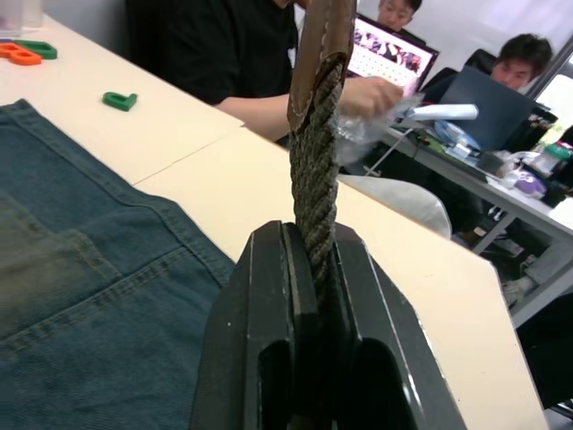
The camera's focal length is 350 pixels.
**Question:** Tell me the depth offset from the surface at (232, 36) to the surface at (450, 158).
**Answer:** 0.401 m.

**Question:** What's the straight distance from the surface at (232, 36) over to the braided belt at (313, 178)?
**Answer:** 0.726 m.

**Question:** Note to self: check how much farther the surface at (57, 45) is from the camera than the surface at (21, 201).
**Answer:** 0.249 m.

